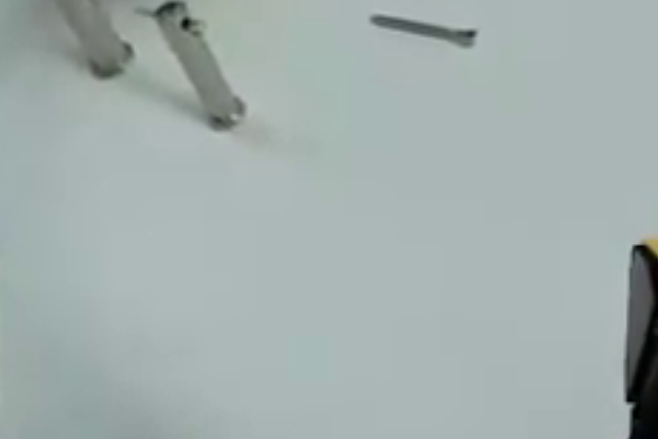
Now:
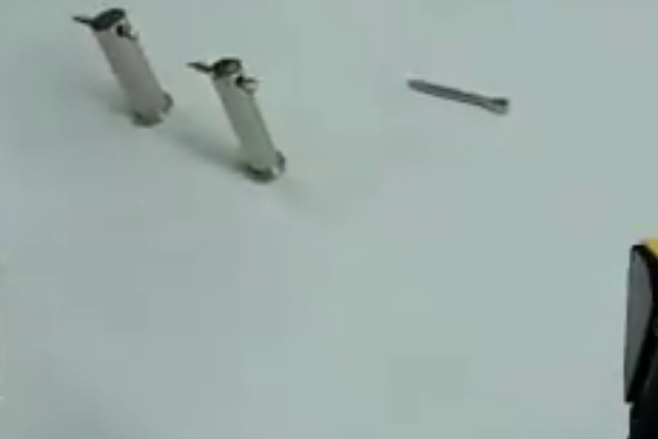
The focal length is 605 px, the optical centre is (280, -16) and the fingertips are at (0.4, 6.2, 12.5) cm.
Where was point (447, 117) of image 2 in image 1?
[413, 53]
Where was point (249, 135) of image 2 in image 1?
[204, 80]
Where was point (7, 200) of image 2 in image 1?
out of view
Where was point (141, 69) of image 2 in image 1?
[96, 20]
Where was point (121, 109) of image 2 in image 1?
[78, 61]
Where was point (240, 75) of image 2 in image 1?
[186, 17]
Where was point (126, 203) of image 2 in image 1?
[87, 159]
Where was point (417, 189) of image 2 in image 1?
[382, 131]
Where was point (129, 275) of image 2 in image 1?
[92, 233]
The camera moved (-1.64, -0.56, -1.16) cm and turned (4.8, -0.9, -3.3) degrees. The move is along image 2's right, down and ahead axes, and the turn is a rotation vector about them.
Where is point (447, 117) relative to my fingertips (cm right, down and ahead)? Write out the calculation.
Same point in image 1: (413, 53)
Lens distortion: too large to triangulate
Depth ≈ 27.0 cm
Right of the camera ≈ 7.8 cm
Down from the camera ≈ 6.2 cm
Offset = (right, down, depth) − fingertips = (7.8, 6.2, 27.0) − (0.4, 6.2, 12.5) = (7.4, 0.0, 14.5) cm
Would closing now pinch that exact spot? no
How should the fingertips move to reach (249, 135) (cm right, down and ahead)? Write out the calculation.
Same point in image 1: (204, 80)
Lens distortion: small
Without the rotation = (204, 80) rotated by (-4.8, 0.9, 3.3) degrees = (205, 128)
Shift in x = 205 − 249 = -44 px
Pixels from centre = 205 − 280 = -75 px
Depth = (focal length × move right − pixels from centre × move ahead) / shift = (605 × (-1.64) − (-75) × (-1.16)) / (-44) = (-992.2 − 87) / (-44) = -1079.2 / (-44) = 24.5 cm
Right of the camera = (x − centre x) × depth / focal length = (249 − 280) × 24.5 / 605 = -1.3 cm
Down from the camera = (y − centre y) × depth / focal length = (135 − (-16)) × 24.5 / 605 = 6.1 cm
Offset = (right, down, depth) − fingertips = (-1.3, 6.1, 24.5) − (0.4, 6.2, 12.5) = (-1.7, -0.1, 12.0) cm
Would closing now pinch that exact spot? no
